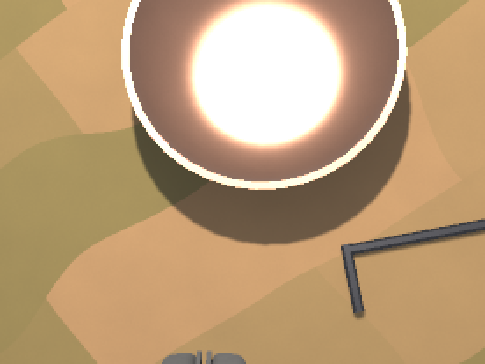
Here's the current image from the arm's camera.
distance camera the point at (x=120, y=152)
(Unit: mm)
418 millimeters
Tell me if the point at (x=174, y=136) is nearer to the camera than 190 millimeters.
no
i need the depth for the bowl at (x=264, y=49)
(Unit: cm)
41.9 centimeters
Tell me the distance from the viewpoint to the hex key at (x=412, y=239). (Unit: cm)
39.9 centimeters
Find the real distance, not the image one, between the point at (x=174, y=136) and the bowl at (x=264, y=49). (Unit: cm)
5.8 centimeters
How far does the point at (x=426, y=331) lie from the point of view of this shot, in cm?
39.6 centimeters
